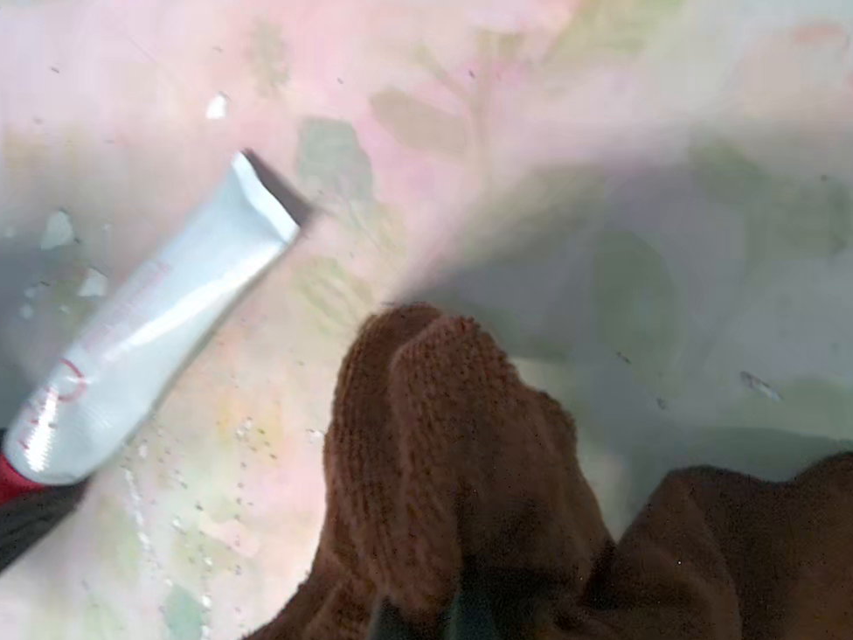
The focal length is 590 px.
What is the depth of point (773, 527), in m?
0.155
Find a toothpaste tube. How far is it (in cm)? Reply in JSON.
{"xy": [137, 345], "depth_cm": 23.2}
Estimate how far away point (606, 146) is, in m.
0.202
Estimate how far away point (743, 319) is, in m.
0.179
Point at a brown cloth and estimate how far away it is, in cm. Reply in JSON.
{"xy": [819, 611], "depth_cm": 14.5}
